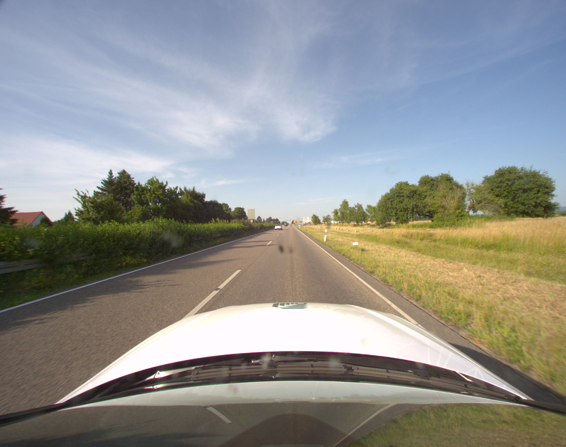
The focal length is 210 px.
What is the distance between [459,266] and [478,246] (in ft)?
15.9

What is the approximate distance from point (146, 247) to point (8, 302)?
485cm

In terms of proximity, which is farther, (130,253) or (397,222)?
(397,222)

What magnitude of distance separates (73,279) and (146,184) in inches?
1822

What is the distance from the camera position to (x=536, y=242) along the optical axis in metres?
8.67

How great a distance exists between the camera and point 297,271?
22.0 feet

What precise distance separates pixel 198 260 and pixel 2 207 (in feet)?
148

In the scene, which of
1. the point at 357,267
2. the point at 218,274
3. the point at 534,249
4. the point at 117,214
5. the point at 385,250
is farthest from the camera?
the point at 117,214

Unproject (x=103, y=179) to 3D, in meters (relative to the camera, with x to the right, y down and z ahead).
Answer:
(-32.62, -7.41, 37.60)

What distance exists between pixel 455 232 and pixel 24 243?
65.7 feet

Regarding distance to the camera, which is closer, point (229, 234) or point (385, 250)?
point (385, 250)

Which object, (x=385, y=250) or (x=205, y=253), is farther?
(x=385, y=250)

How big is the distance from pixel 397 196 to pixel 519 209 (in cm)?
1767

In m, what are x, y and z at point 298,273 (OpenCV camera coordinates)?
(0.36, 1.53, 6.36)

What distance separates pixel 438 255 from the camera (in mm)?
10076

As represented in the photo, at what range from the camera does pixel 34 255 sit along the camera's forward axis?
17.4 ft

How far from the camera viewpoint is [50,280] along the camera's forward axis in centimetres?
520

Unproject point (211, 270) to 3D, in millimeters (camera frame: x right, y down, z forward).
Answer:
(-2571, 1598, 7172)

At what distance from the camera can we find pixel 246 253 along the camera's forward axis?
11063 millimetres

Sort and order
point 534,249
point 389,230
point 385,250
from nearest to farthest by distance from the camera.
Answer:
1. point 534,249
2. point 385,250
3. point 389,230

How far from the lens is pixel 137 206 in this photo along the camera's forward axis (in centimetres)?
3817

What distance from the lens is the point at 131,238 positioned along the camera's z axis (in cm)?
826

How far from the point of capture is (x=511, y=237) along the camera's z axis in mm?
9921
